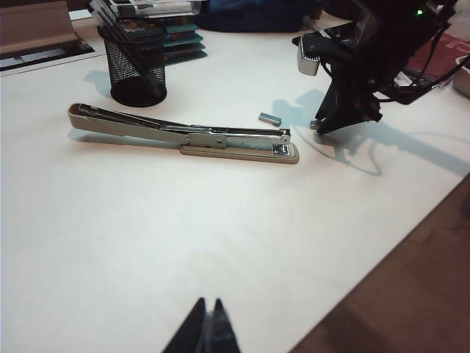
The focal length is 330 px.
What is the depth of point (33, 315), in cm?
27.8
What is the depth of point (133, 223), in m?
0.353
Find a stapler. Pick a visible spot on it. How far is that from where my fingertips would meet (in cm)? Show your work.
Where the fingertips would meet: pixel (208, 311), depth ~ 9.5 cm
Stapler: pixel (221, 135), depth ~ 42.7 cm
Ahead = object depth - fingertip depth = 42.7 - 9.5 = 33.2 cm
Right of the fingertips ~ -1.6 cm
Down from the fingertips ~ -9.2 cm
Distance = sqrt(ahead**2 + right**2 + down**2) = sqrt(33.2**2 + (-1.6)**2 + (-9.2)**2) = 34.5 cm
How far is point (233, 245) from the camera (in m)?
0.350
